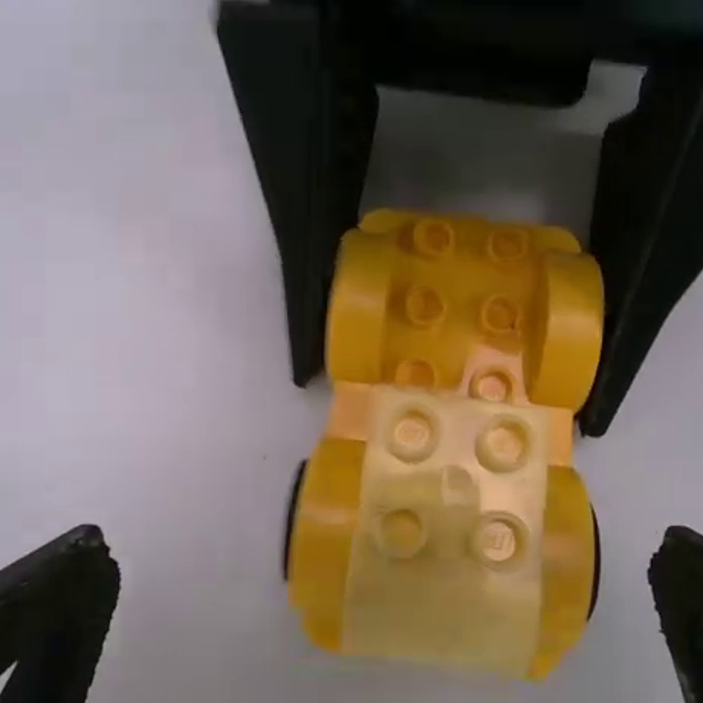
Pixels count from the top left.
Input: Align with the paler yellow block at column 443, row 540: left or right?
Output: Right.
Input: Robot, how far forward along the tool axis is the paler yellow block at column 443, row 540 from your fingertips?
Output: About 0.4 in.
